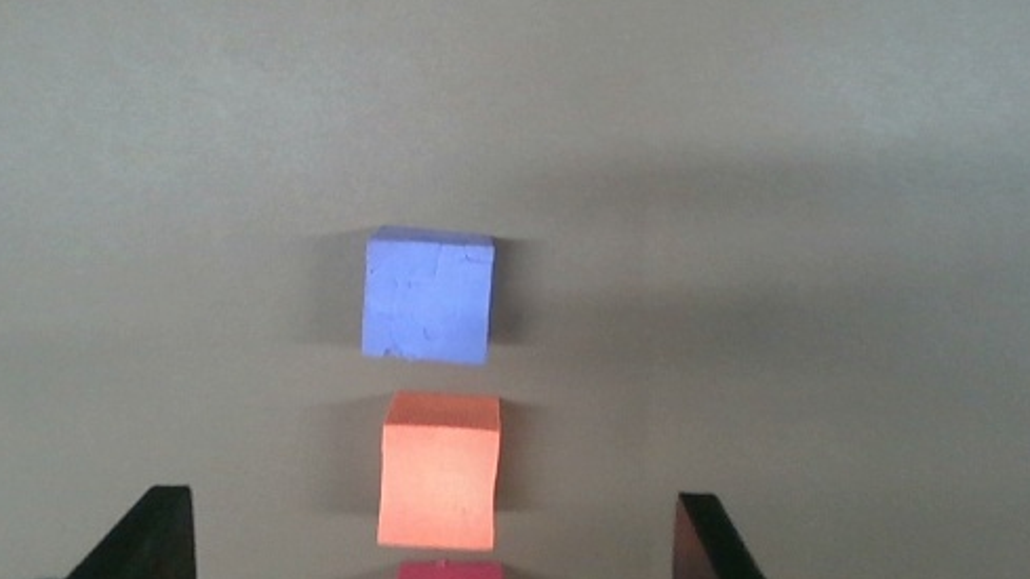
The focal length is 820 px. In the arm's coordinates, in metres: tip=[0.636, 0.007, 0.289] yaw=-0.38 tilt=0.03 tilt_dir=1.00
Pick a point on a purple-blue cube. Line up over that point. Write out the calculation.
Purple-blue cube: pixel (426, 285)
Going straight down, the gripper lands at: (464, 327)
Error right in the picture: about -0.018 m
Error up in the picture: about 0.022 m
Picture right, in the arm's axes = (cos(yaw), sin(yaw)) = (cos(-0.38), sin(-0.38)) = (0.929, -0.371)
Picture up, in the arm's axes = (-sin(yaw), cos(yaw)) = (0.371, 0.929)
Move = error right * picture right + error up * picture up = -0.018 * (0.929, -0.371) + 0.022 * (0.371, 0.929) = (-0.009, 0.027) m
New position = tip + move = (0.636, 0.007) + (-0.009, 0.027) = (0.627, 0.034) m
Length of the move = sqrt((-0.009)^2 + 0.027^2) = 0.028 m
Lined up already (within 0.02 m)? 0.028 >= 0.02, so no
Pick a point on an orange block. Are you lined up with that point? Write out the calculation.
Orange block: pixel (441, 436)
Going straight down, the gripper lands at: (464, 327)
Error right in the picture: about -0.013 m
Error up in the picture: about -0.056 m
Picture right, in the arm's axes = (cos(yaw), sin(yaw)) = (cos(-0.38), sin(-0.38)) = (0.929, -0.371)
Picture up, in the arm's axes = (-sin(yaw), cos(yaw)) = (0.371, 0.929)
Move = error right * picture right + error up * picture up = -0.013 * (0.929, -0.371) + (-0.056) * (0.371, 0.929) = (-0.033, -0.047) m
New position = tip + move = (0.636, 0.007) + (-0.033, -0.047) = (0.603, -0.040) m
Length of the move = sqrt((-0.033)^2 + (-0.047)^2) = 0.057 m
Lined up (within 0.02 m)? 0.057 >= 0.02, so no
